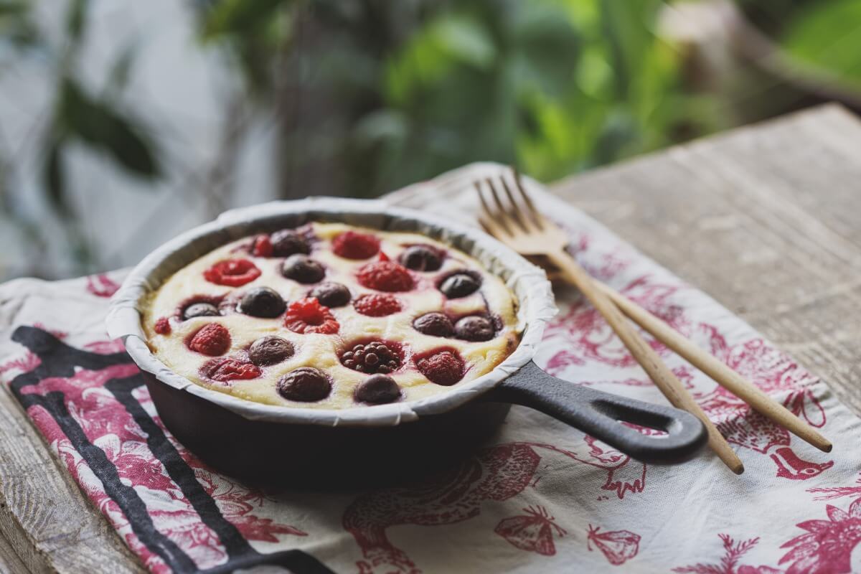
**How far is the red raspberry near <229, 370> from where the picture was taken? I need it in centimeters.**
48.6

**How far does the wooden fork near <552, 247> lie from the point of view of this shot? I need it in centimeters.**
59.9

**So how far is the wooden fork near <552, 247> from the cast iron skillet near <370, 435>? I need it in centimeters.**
16.6

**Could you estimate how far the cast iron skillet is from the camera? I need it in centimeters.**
46.3

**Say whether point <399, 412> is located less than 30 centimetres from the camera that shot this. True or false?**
false

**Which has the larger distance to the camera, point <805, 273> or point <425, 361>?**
point <805, 273>

